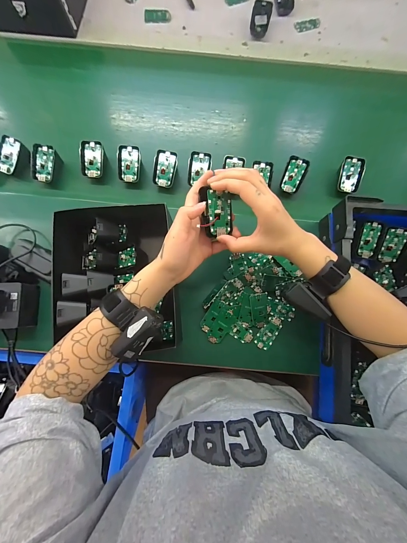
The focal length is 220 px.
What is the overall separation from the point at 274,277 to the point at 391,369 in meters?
0.212

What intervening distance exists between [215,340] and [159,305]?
11.9 cm

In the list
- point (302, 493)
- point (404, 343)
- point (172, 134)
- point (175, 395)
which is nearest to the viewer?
point (302, 493)

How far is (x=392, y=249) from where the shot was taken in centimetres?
39.8

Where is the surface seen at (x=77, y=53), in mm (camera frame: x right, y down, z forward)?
(-325, -561, 627)

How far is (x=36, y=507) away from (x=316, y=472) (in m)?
0.250

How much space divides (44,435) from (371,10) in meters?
1.133

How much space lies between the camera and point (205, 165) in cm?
45.8

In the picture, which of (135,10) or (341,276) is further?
(135,10)

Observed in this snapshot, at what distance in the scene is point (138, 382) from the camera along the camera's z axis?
534 millimetres

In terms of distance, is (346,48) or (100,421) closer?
(100,421)

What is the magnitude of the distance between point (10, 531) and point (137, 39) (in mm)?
841

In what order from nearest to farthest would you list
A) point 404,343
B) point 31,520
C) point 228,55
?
point 31,520 → point 404,343 → point 228,55

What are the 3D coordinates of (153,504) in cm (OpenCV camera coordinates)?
(-4.5, 21.6, 19.8)

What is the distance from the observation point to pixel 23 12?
542 millimetres

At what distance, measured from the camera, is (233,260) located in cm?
43.1

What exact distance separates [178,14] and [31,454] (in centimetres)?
89.6

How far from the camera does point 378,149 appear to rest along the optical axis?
851 millimetres

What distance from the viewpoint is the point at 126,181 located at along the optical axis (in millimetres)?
467

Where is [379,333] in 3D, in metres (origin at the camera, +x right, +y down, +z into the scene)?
(0.239, 0.085, 0.285)

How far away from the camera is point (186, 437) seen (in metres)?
0.266

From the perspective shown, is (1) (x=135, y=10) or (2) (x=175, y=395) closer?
(2) (x=175, y=395)

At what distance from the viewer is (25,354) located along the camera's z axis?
0.414 meters
